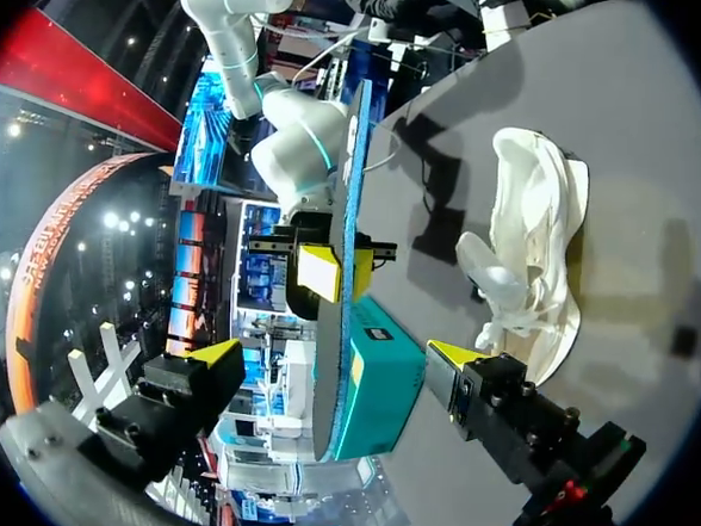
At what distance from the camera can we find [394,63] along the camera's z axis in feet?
7.17

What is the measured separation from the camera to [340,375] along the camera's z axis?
11.7cm

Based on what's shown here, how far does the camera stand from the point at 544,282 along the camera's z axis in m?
0.17

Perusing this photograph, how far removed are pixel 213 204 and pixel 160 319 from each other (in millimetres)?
3588

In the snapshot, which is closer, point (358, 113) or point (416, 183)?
point (358, 113)

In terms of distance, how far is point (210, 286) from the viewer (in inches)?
228.98

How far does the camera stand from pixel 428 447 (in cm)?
37.6

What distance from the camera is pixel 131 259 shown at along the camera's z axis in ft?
13.69

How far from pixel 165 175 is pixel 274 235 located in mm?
6622

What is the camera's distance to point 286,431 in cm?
436.7

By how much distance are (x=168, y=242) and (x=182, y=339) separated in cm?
269.5

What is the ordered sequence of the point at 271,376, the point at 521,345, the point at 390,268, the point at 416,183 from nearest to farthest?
the point at 521,345, the point at 416,183, the point at 390,268, the point at 271,376

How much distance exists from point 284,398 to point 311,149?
5608mm

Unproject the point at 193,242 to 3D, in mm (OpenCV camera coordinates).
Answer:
(-3989, -488, 5537)

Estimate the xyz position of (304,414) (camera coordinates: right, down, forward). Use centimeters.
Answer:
(-95.7, 323.7, 463.0)

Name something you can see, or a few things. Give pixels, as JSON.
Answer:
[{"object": "insole", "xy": [352, 209]}]

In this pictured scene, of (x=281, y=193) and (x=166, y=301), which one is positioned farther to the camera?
(x=166, y=301)

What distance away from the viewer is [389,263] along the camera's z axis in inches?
26.55
